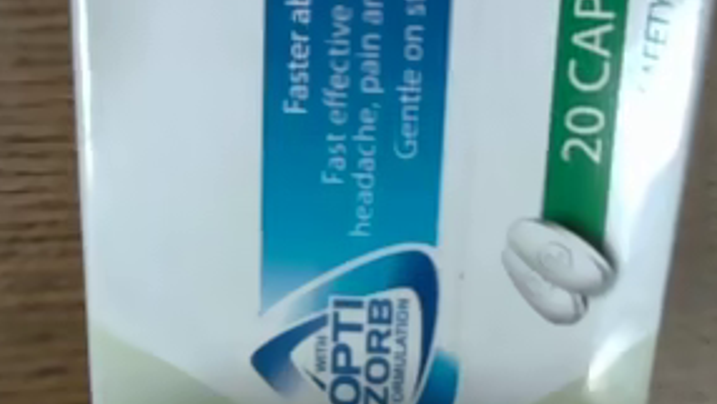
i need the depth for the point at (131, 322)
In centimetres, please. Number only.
6.8
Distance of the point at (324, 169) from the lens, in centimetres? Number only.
6.5
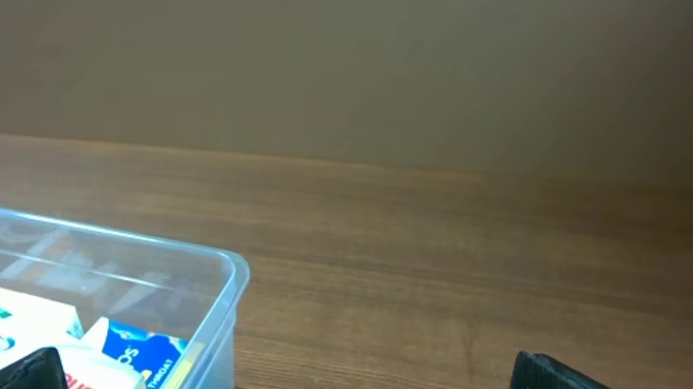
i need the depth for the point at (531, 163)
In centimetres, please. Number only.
61.3
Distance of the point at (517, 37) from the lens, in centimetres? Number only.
53.9
